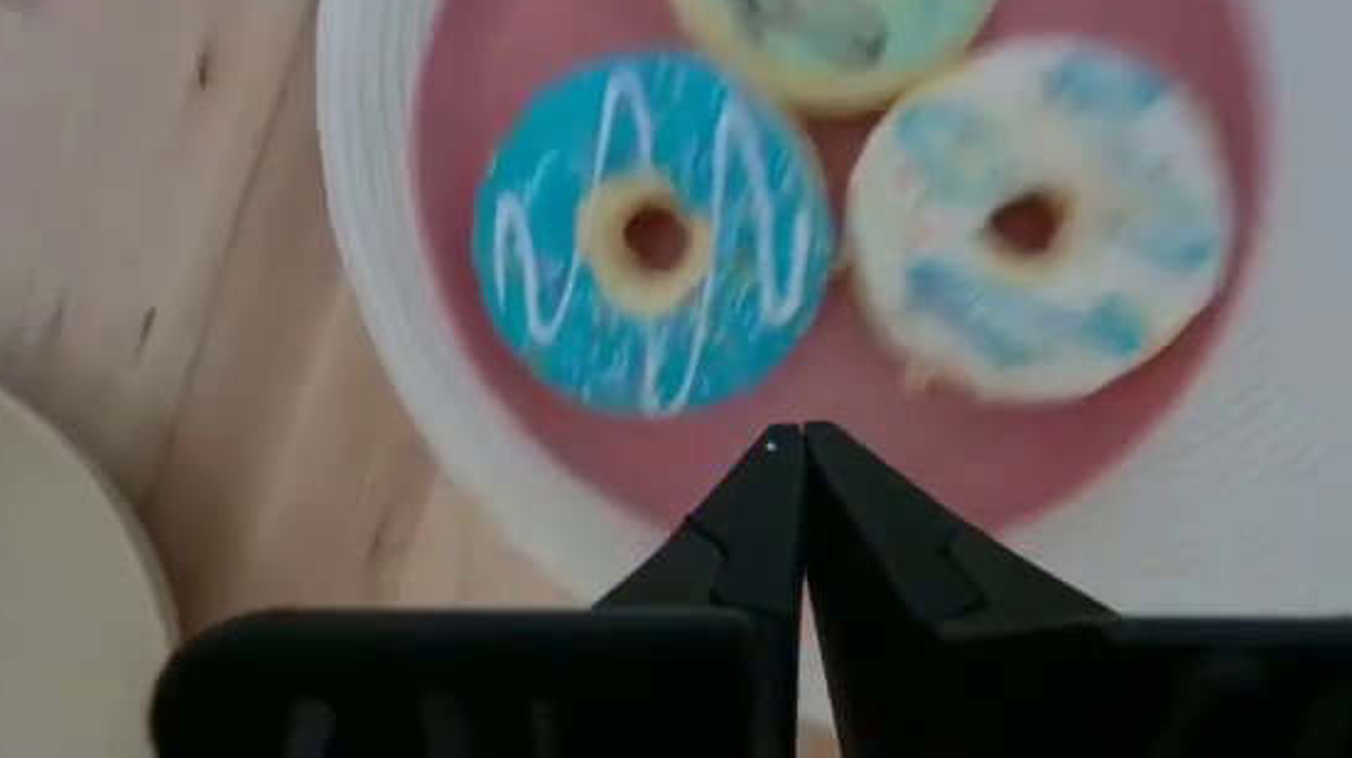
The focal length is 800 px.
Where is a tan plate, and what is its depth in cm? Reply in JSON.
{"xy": [60, 631], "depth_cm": 21.8}
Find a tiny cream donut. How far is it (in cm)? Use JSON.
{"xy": [1053, 143], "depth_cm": 17.4}
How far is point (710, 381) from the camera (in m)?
0.18
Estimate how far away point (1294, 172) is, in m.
0.21
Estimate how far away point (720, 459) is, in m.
0.20
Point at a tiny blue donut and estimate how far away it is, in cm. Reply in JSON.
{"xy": [649, 339], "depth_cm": 18.0}
